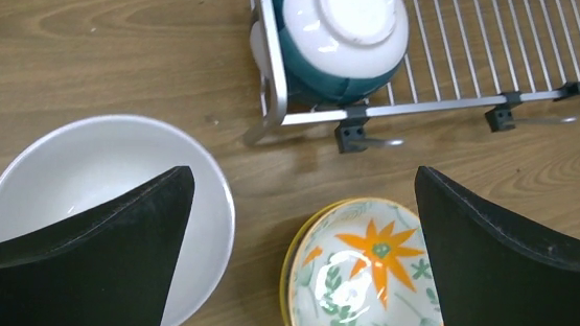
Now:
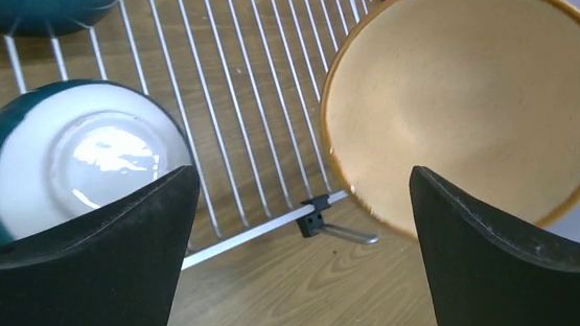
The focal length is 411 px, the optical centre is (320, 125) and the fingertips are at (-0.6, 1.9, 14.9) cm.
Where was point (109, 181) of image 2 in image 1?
[359, 3]
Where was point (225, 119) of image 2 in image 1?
[429, 30]
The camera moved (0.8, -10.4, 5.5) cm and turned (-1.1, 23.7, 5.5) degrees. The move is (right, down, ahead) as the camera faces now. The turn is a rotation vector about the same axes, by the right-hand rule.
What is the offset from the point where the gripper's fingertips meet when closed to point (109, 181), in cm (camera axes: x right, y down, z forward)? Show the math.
In image 1: (359, 3)
Lens distortion: small
Corrected for the turn = (359, 3) rotated by (1.1, -23.7, -5.5) degrees = (171, -7)
Parallax in y = -7 − 181 = -188 px
Pixels from centre = -7 − 125 = -132 px
Depth = (focal length × move down − pixels from centre × move ahead) / parallax = (411 × (-10.4) − (-132) × 5.5) / (-188) = (-4274.4 − (-726)) / (-188) = -3548.4 / (-188) = 18.9 cm
Right of the camera ≈ -9.9 cm
Down from the camera ≈ 2.6 cm
Offset = (right, down, depth) − fingertips = (-9.9, 2.6, 18.9) − (-0.6, 1.9, 14.9) = (-9.3, 0.7, 4.0) cm
Would the fingertips close on that exact spot? no
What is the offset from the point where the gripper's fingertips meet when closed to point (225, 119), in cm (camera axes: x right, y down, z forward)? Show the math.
In image 1: (429, 30)
Lens distortion: small
Corrected for the turn = (429, 30) rotated by (1.1, -23.7, -5.5) degrees = (246, 22)
Parallax in y = 22 − 119 = -97 px
Pixels from centre = 22 − 125 = -103 px
Depth = (focal length × move down − pixels from centre × move ahead) / parallax = (411 × (-10.4) − (-103) × 5.5) / (-97) = (-4274.4 − (-566.5)) / (-97) = -3707.9 / (-97) = 38.2 cm
Right of the camera = (x − centre x) × depth / focal length = (225 − 320) × 38.2 / 411 = -8.8 cm
Down from the camera = (y − centre y) × depth / focal length = (119 − 125) × 38.2 / 411 = -0.6 cm
Offset = (right, down, depth) − fingertips = (-8.8, -0.6, 38.2) − (-0.6, 1.9, 14.9) = (-8.2, -2.5, 23.3) cm
Would the fingertips close on that exact spot? no
